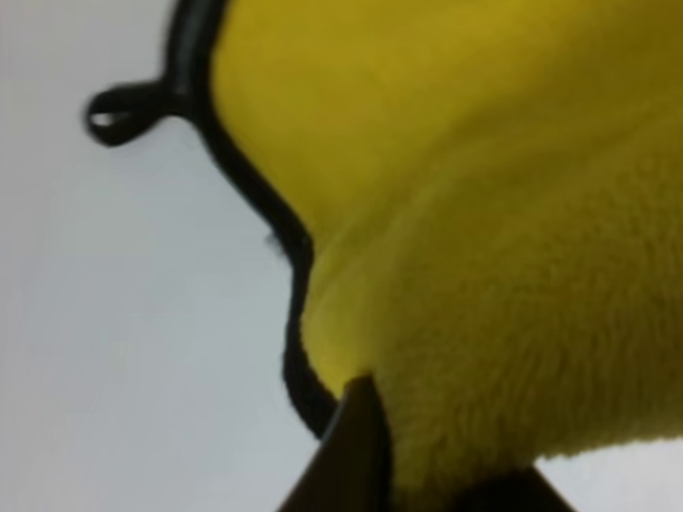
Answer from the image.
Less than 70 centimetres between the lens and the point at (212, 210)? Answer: Yes
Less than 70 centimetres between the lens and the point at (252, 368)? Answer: Yes
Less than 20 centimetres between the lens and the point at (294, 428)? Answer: No
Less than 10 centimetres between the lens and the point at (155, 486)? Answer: No
